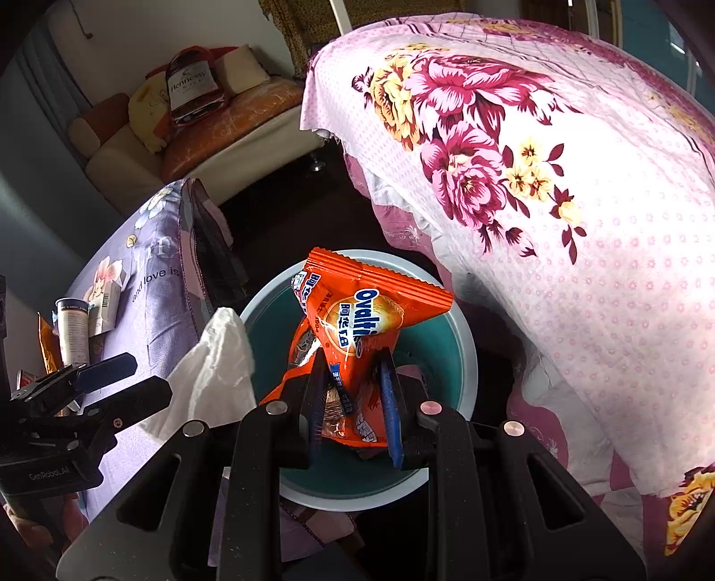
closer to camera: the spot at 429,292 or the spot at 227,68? The spot at 429,292
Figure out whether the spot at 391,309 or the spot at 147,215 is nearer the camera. The spot at 391,309
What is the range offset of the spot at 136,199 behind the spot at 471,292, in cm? About 40.8cm
